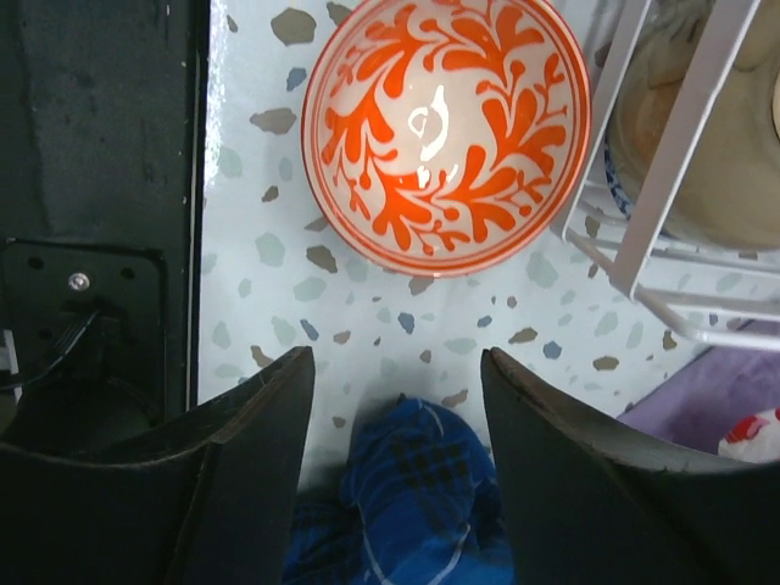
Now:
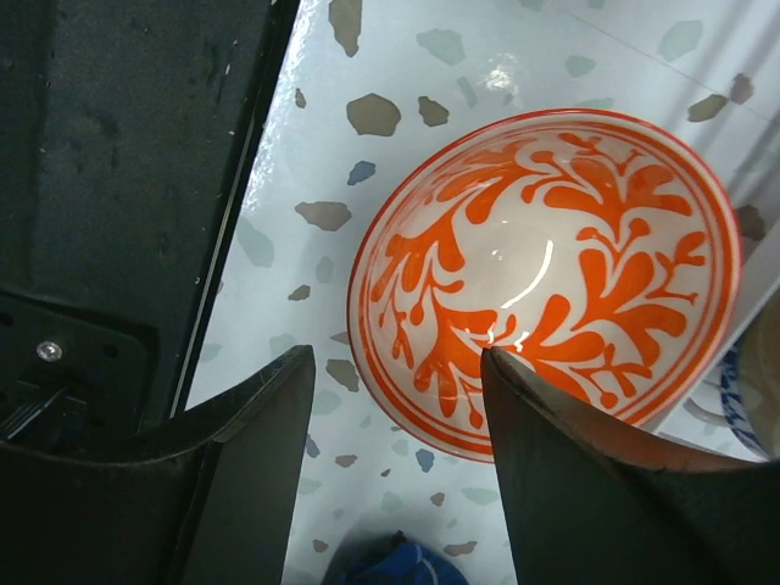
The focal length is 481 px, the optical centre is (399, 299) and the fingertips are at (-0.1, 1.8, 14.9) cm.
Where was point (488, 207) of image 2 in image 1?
[400, 81]
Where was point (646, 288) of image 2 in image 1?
[535, 117]
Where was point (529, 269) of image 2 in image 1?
[447, 129]
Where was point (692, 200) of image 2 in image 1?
[540, 27]
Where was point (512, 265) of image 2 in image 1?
[433, 128]
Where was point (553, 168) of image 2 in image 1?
[441, 35]
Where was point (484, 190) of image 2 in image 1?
[393, 66]
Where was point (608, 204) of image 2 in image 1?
[491, 56]
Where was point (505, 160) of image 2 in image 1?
[401, 34]
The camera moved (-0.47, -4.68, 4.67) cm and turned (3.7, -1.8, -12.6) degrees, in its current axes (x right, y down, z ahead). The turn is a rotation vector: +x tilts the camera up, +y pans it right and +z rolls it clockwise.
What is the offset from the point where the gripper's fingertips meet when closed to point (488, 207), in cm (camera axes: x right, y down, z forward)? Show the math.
Match in image 1: (400, 81)
Lens distortion: small
Without the rotation = (400, 81) rotated by (-3.7, 1.8, 12.6) degrees = (458, 124)
Shift in y = 124 − 207 = -83 px
Pixels from centre = 124 − 299 = -175 px
Depth = (focal length × move down − pixels from centre × move ahead) ÷ shift = (481 × (-4.68) − (-175) × 4.67) ÷ (-83) = (-2251.08 − (-817.25)) ÷ (-83) = -1433.83 ÷ (-83) = 17.3 cm
Right of the camera = (x − centre x) × depth ÷ focal length = (488 − 399) × 17.3 ÷ 481 = 3.2 cm
Down from the camera = (y − centre y) × depth ÷ focal length = (207 − 299) × 17.3 ÷ 481 = -3.3 cm
From the fingertips = (right, down, depth) − fingertips = (3.2, -3.3, 17.3) − (-0.1, 1.8, 14.9) = (3.3, -5.1, 2.4) cm
Between the fingers? no
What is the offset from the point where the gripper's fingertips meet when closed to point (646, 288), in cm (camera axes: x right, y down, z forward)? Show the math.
Match in image 1: (535, 117)
Lens distortion: small
Without the rotation = (535, 117) rotated by (-3.7, 1.8, 12.6) degrees = (581, 185)
Shift in y = 185 − 288 = -103 px
Pixels from centre = 185 − 299 = -114 px
Depth = (focal length × move down − pixels from centre × move ahead) ÷ shift = (481 × (-4.68) − (-114) × 4.67) ÷ (-103) = (-2251.08 − (-532.38)) ÷ (-103) = -1718.7 ÷ (-103) = 16.7 cm
Right of the camera = (x − centre x) × depth ÷ focal length = (646 − 399) × 16.7 ÷ 481 = 8.6 cm
Down from the camera = (y − centre y) × depth ÷ focal length = (288 − 299) × 16.7 ÷ 481 = -0.4 cm
From the fingertips = (right, down, depth) − fingertips = (8.6, -0.4, 16.7) − (-0.1, 1.8, 14.9) = (8.7, -2.2, 1.8) cm
Between the fingers? no
